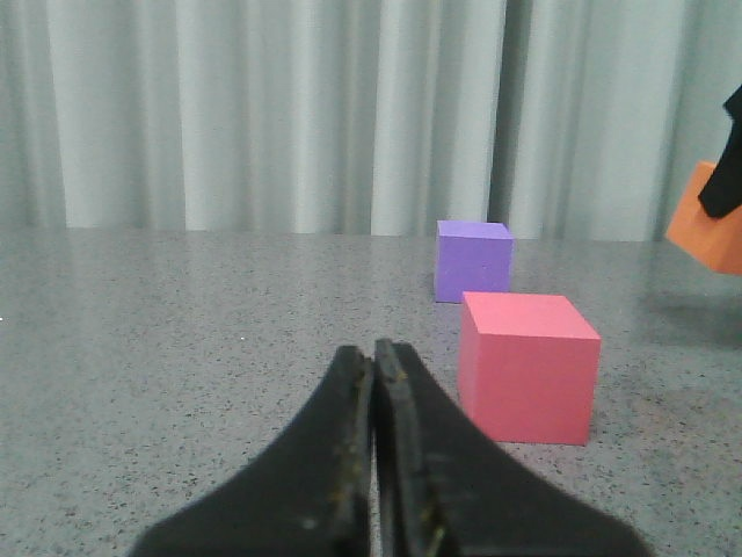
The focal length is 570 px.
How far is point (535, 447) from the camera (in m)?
0.294
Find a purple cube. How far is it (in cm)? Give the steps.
Position in the image: (475, 250)
Edge pixels: (437, 260), (510, 264)
Span in pixels = √((510 − 437)² + (264 − 260)²) = 73 px
Real span ≈ 6.1 cm
Depth = focal length × real span ÷ span in pixels = 570 × 6.1 ÷ 73 = 47.6 cm
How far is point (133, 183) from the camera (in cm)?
72.0
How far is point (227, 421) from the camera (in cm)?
30.8
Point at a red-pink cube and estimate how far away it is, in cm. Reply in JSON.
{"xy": [529, 354], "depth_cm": 28.3}
